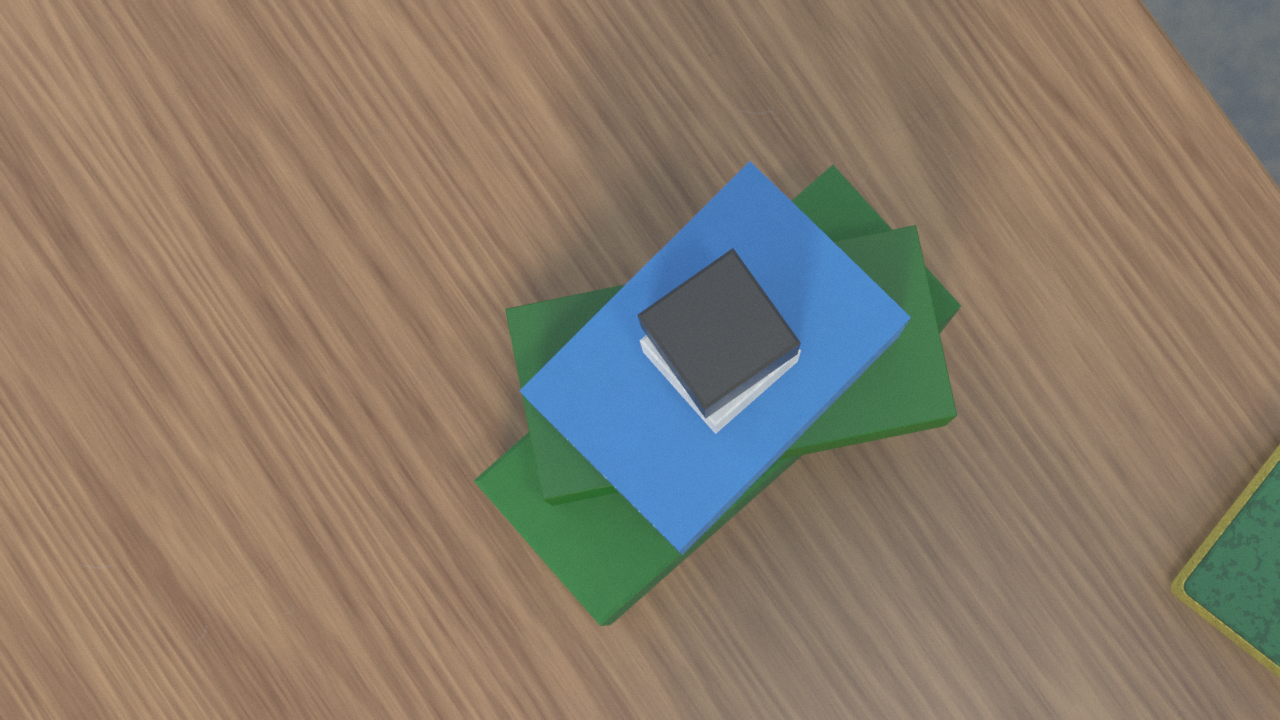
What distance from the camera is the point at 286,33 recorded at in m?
0.855

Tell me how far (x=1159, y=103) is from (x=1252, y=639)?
18.5 cm

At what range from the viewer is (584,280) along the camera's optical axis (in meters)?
0.843

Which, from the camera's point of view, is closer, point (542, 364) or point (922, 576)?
point (542, 364)

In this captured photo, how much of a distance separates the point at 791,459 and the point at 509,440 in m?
0.108

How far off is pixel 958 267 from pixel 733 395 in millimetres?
230

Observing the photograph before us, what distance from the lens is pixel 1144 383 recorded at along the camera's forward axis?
0.833 m

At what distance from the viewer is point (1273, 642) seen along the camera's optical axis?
31.22 inches

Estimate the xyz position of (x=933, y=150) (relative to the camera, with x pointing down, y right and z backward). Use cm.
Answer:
(-7.2, 10.0, -84.3)

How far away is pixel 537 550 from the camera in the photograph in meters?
0.759

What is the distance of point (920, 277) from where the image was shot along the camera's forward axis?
28.42 inches

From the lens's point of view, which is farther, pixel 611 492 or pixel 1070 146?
pixel 1070 146

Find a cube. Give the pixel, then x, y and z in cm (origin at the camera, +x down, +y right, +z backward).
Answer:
[719, 333], at (-0.7, 2.0, -61.4)

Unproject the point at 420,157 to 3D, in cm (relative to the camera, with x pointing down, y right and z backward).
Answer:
(-7.0, -7.6, -84.9)

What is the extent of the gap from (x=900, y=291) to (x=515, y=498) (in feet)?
0.447

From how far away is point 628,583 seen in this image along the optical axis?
2.482ft

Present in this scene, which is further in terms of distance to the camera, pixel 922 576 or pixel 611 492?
pixel 922 576

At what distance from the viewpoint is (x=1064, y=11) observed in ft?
2.778
